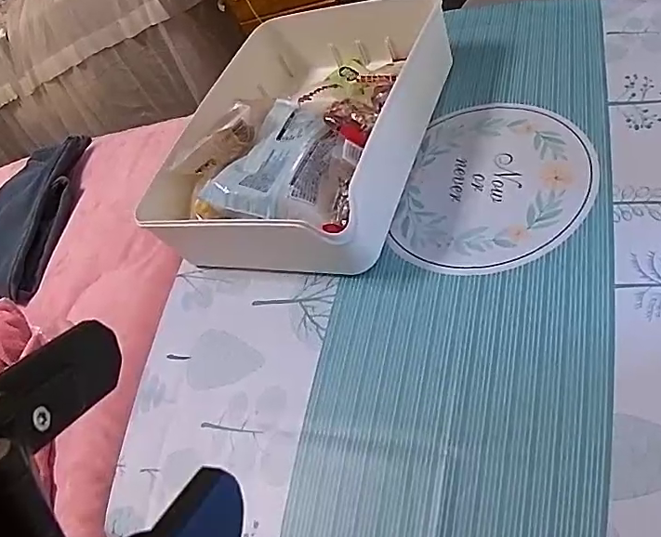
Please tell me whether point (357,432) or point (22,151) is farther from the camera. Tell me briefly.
Point (22,151), it's more distant.
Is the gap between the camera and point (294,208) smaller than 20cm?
No
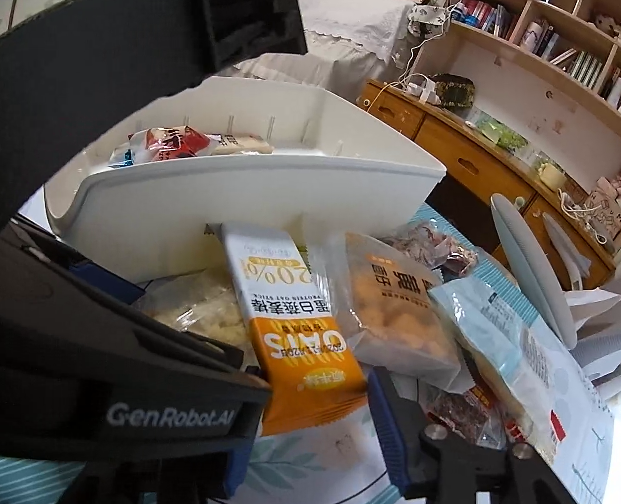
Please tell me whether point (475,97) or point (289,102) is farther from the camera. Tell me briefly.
Point (475,97), it's more distant.
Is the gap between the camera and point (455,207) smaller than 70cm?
No
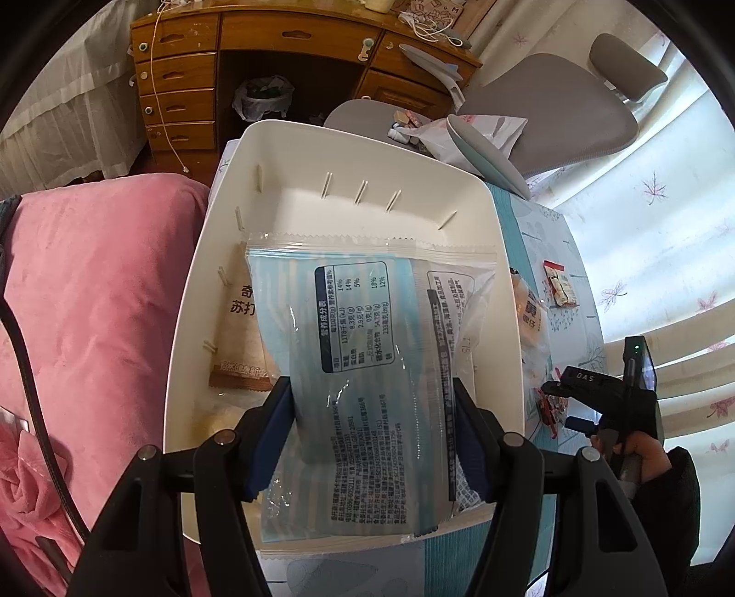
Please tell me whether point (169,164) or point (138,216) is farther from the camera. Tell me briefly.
Point (169,164), it's more distant.
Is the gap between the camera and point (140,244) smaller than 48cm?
Yes
